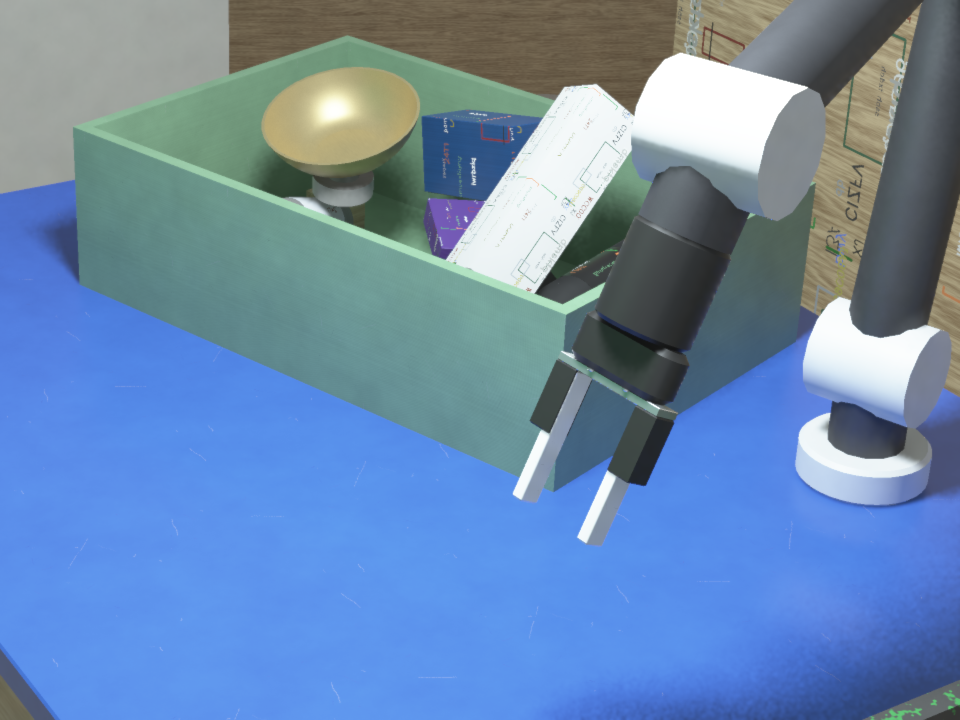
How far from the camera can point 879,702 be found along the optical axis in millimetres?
1585

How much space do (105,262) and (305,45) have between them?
124.29 inches

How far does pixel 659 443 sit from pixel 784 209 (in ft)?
0.569

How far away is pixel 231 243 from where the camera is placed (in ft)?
6.537

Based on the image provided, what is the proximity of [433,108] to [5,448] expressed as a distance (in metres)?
0.669

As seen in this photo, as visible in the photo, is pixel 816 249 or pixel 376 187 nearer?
pixel 376 187

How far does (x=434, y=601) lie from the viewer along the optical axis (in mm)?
1678

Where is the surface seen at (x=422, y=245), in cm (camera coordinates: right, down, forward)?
(-6.1, -12.2, 227.8)

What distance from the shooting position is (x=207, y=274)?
202.9cm

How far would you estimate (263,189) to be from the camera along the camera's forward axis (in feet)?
7.600

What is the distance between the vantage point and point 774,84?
1.370 meters

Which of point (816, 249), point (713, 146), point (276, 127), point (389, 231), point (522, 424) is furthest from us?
point (816, 249)

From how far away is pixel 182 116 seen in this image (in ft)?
7.153

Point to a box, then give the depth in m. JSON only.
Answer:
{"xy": [471, 150], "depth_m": 2.093}

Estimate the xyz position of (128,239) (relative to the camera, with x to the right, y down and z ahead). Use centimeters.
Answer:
(-34.3, -11.8, 208.7)

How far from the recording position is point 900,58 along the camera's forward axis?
2.488 m

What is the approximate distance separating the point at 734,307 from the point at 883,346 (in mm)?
226

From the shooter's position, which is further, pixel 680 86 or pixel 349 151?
pixel 349 151
